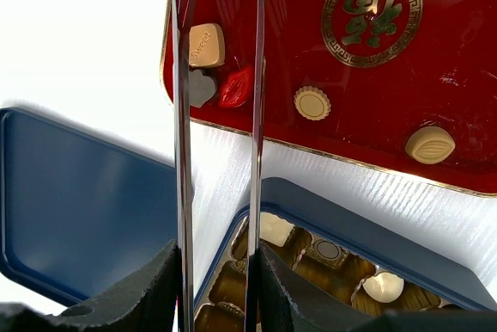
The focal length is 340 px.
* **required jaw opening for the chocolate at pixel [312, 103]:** 2.3 centimetres
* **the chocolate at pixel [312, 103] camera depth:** 20.5 centimetres
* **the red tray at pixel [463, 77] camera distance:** 19.4 centimetres
